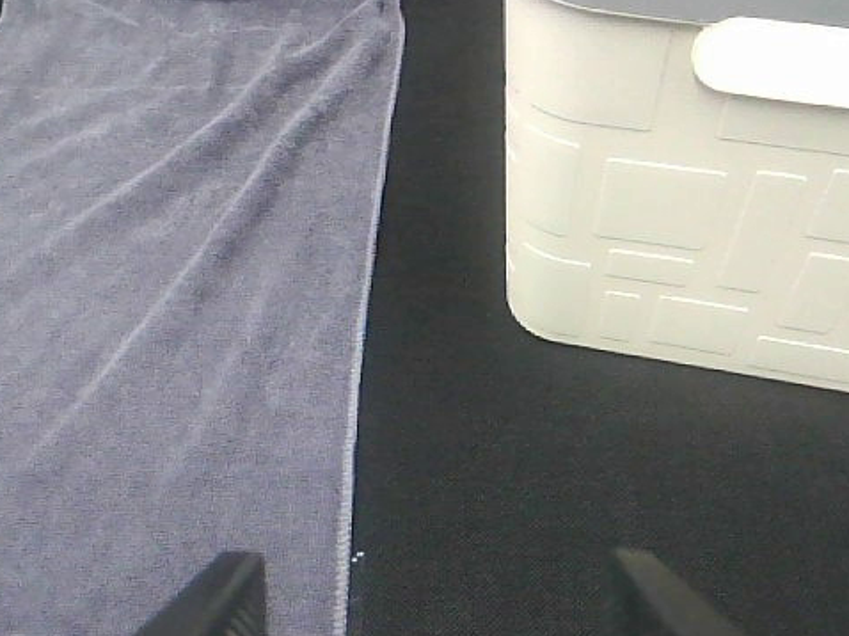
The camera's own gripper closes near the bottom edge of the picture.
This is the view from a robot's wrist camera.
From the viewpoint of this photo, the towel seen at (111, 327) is 47 centimeters away.
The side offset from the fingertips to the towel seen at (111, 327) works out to 16 centimeters left.
